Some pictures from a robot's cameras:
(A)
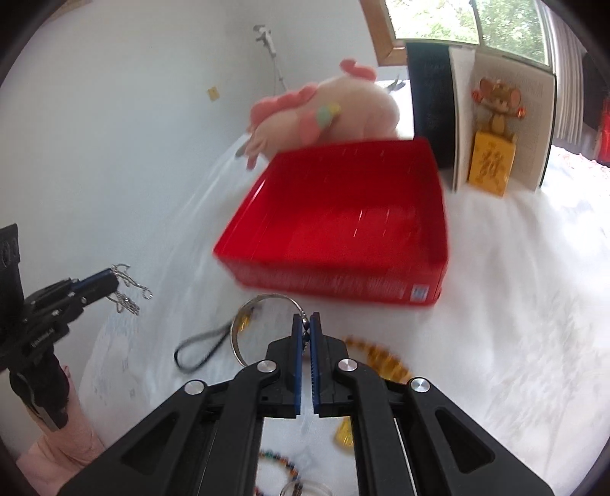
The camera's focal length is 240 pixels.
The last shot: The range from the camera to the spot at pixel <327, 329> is 233 mm.
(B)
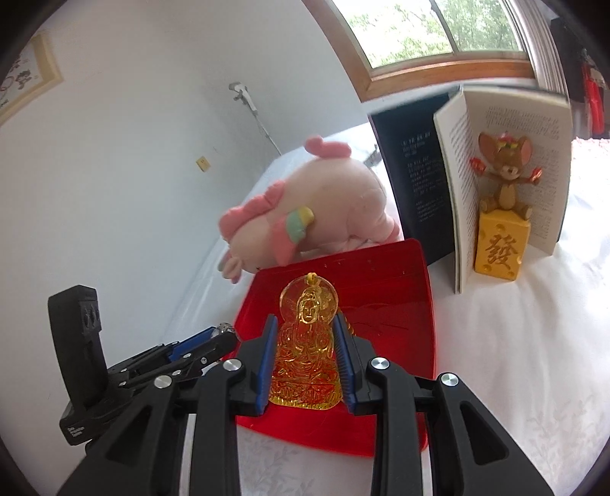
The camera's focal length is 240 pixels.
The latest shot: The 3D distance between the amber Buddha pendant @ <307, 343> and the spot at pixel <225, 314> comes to 371 mm.
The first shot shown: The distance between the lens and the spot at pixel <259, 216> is 347 mm.
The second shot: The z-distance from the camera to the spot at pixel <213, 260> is 657 mm.
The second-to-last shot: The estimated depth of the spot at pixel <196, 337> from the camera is 279 mm.
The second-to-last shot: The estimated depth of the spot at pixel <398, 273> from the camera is 180 mm.
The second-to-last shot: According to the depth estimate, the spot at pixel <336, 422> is 172 mm from the camera.
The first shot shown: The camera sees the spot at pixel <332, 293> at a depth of 241 mm.
